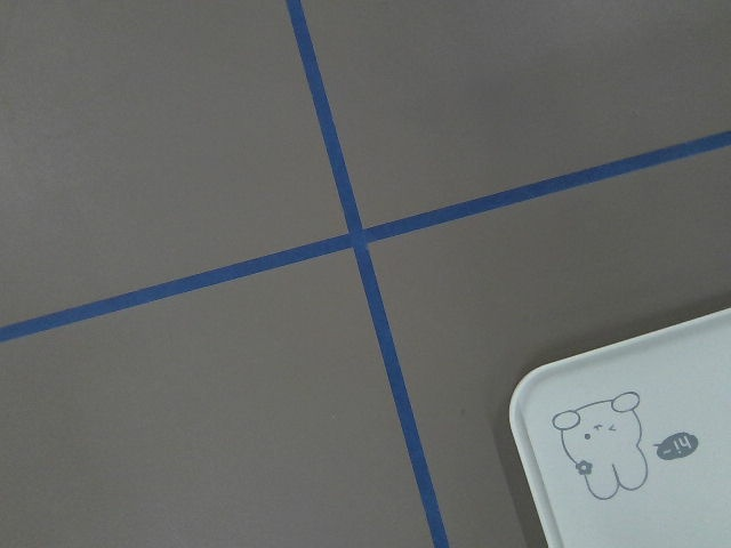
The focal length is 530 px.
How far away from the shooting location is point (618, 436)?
13.86 inches

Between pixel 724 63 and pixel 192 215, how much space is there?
381 millimetres

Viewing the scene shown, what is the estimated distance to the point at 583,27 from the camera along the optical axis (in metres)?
0.366

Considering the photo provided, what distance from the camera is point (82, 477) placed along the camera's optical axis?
0.360 meters

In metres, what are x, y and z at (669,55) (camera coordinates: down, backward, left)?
(-0.153, -0.364, -0.209)

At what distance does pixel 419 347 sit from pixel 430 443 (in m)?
0.064

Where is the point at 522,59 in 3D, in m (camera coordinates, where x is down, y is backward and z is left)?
(-0.150, -0.366, -0.108)

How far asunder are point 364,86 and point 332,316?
0.161 meters

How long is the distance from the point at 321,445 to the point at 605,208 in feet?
0.823

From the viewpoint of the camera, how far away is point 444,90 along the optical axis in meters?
0.366

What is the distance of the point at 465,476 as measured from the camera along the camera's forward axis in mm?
355

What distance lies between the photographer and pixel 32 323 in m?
0.364

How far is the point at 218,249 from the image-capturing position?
1.194ft

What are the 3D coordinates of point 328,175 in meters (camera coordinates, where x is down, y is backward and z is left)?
(-0.070, -0.365, 0.026)

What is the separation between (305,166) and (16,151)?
0.203 m

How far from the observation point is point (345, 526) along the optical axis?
0.355 m

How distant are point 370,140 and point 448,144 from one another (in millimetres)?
53

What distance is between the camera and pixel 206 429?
1.179 feet
